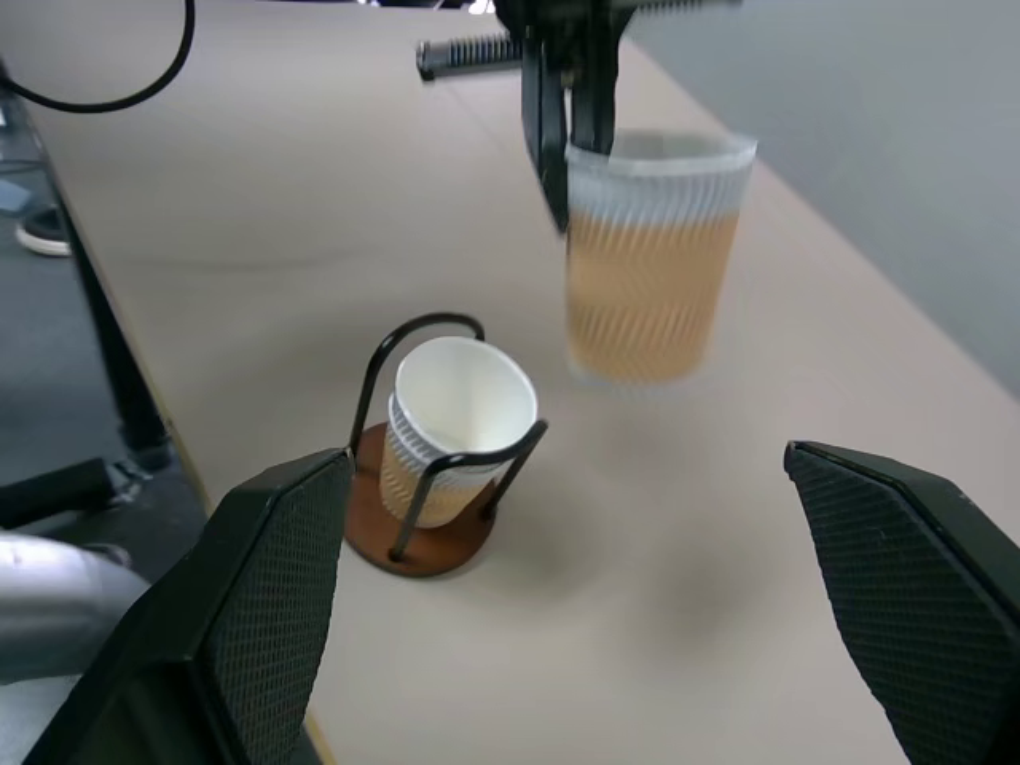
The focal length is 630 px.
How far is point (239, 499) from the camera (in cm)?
7.6
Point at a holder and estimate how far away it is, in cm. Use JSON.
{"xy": [391, 542], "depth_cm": 35.1}
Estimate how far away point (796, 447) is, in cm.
10.4
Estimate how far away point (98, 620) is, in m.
0.50
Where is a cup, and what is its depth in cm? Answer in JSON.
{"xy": [657, 203], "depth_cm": 21.3}
